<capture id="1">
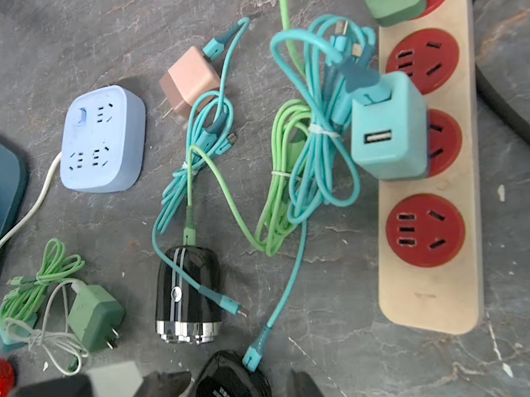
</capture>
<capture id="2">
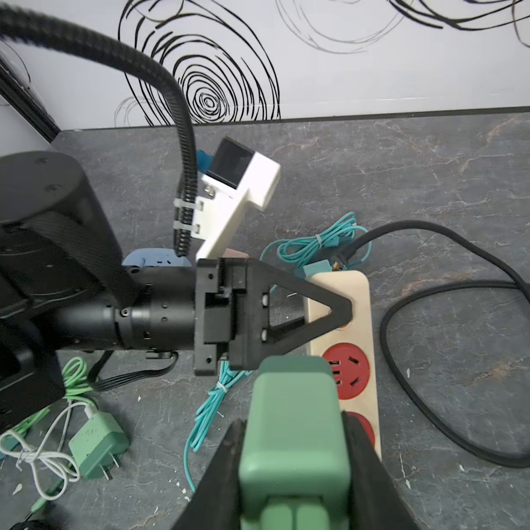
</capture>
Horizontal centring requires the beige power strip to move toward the left.
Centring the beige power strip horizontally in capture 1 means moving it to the left.
